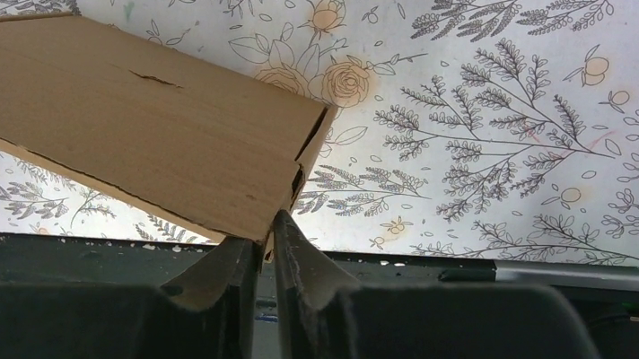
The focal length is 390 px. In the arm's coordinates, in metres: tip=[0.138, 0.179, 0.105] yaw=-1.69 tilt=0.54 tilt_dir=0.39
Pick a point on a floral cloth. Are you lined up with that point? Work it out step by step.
Floral cloth: at (469, 50)
Going straight down, the gripper lands at: (314, 137)
Gap right in the image ≈ 0.078 m
Gap up in the image ≈ 0.053 m
Image right, in the arm's axes = (cos(yaw), sin(yaw)) = (cos(-1.69), sin(-1.69)) = (-0.119, -0.993)
Image up, in the arm's axes = (-sin(yaw), cos(yaw)) = (0.993, -0.119)
Move = gap right × image right + gap up × image up = 0.078 × (-0.119, -0.993) + 0.053 × (0.993, -0.119) = (0.043, -0.084) m
New position = tip + move = (0.138, 0.179) + (0.043, -0.084) = (0.181, 0.095) m
Distance to move = √(0.043² + (-0.084)²) = 0.094 m
Lined up (within 0.02 m)? 0.094 ≥ 0.02, so no
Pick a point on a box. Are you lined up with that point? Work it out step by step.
Box: at (184, 137)
Going straight down, the gripper lands at: (314, 137)
Gap right in the image ≈ -0.031 m
Gap up in the image ≈ 0.030 m
Image right, in the arm's axes = (cos(yaw), sin(yaw)) = (cos(-1.69), sin(-1.69)) = (-0.119, -0.993)
Image up, in the arm's axes = (-sin(yaw), cos(yaw)) = (0.993, -0.119)
Move = gap right × image right + gap up × image up = -0.031 × (-0.119, -0.993) + 0.030 × (0.993, -0.119) = (0.033, 0.027) m
New position = tip + move = (0.138, 0.179) + (0.033, 0.027) = (0.171, 0.206) m
Distance to move = √(0.033² + 0.027²) = 0.043 m
Lined up (within 0.02 m)? 0.043 ≥ 0.02, so no
